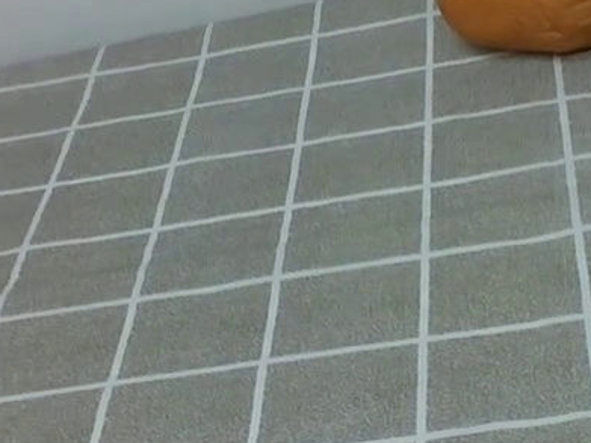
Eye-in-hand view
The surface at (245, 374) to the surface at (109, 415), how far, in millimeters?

40 mm.

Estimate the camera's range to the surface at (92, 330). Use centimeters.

42.3 cm.

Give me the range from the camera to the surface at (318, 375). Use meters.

0.378 m.

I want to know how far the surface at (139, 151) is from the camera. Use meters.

0.507 m.

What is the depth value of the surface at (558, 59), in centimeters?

48.0 cm.

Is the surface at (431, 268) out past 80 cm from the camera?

No.

